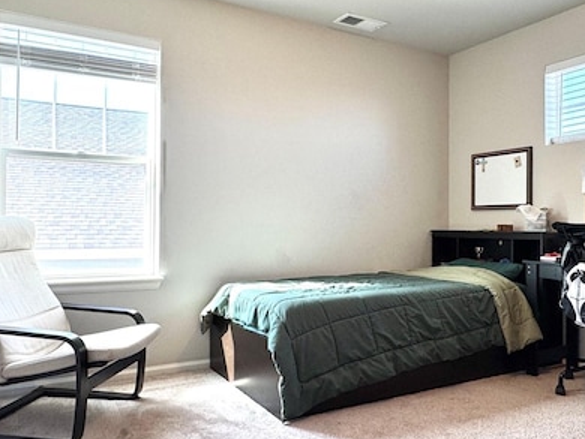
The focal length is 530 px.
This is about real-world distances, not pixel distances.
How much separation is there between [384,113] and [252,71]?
4.09 feet

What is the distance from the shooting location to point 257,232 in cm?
392

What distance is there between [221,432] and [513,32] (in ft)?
12.1

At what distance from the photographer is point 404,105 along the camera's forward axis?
460 cm

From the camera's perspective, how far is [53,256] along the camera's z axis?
331 centimetres

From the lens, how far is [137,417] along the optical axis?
2.73 metres

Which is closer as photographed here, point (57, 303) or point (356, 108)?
point (57, 303)

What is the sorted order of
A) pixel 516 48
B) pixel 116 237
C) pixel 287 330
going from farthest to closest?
pixel 516 48 → pixel 116 237 → pixel 287 330

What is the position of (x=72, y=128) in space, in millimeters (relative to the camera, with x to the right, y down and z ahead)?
(-1373, -573, 3354)

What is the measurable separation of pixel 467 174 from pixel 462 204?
27cm

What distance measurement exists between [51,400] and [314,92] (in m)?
2.79

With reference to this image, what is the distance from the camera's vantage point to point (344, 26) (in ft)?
13.7

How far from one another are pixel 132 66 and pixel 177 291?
1527mm

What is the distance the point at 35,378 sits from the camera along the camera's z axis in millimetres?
2505

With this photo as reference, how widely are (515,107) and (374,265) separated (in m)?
1.72

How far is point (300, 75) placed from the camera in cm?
411

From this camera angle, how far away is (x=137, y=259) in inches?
139

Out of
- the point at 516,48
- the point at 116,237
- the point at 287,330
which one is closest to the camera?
the point at 287,330

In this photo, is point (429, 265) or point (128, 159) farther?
point (429, 265)

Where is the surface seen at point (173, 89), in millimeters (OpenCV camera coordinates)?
(-807, -887, 3614)

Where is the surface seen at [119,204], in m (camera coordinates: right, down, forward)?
(-1.13, -0.10, 3.49)

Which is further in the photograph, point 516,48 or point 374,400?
point 516,48

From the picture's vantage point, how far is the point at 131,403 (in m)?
2.94
